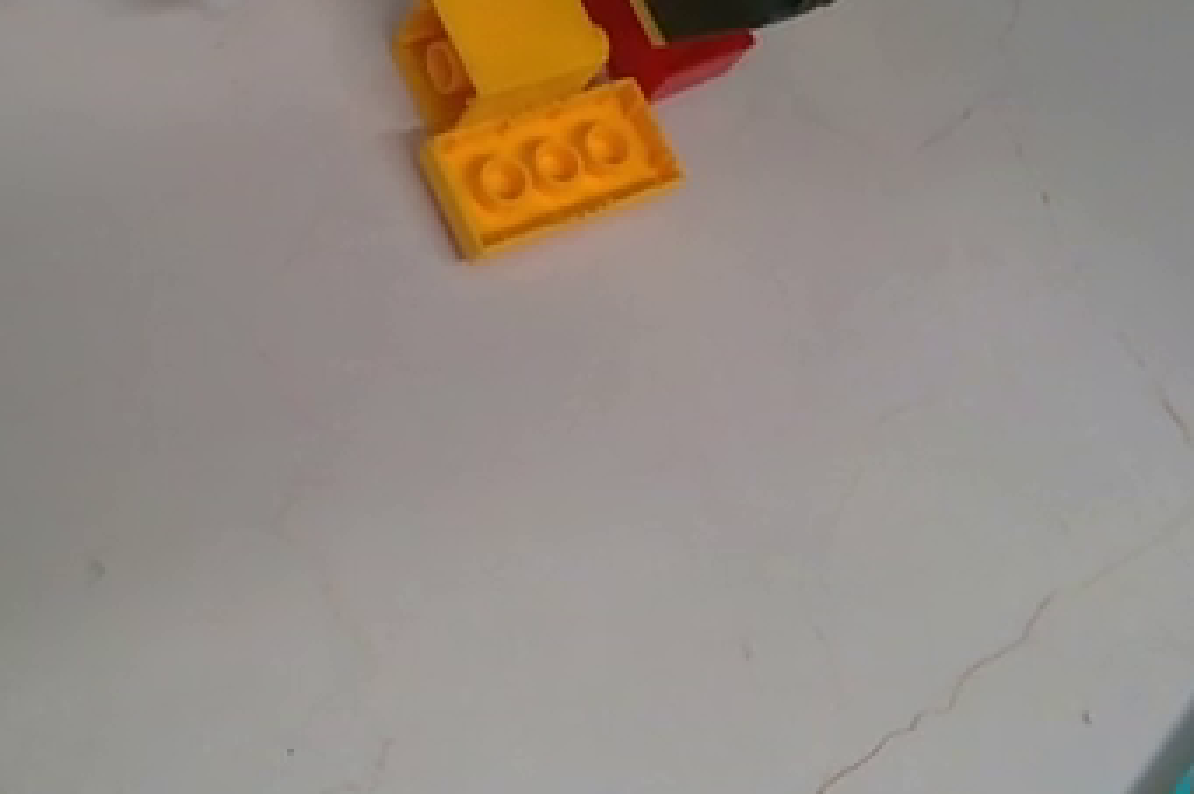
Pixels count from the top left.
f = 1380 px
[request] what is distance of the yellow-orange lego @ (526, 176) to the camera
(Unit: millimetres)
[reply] The depth is 341 millimetres.
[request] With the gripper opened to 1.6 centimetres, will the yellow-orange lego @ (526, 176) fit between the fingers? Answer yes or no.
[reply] no
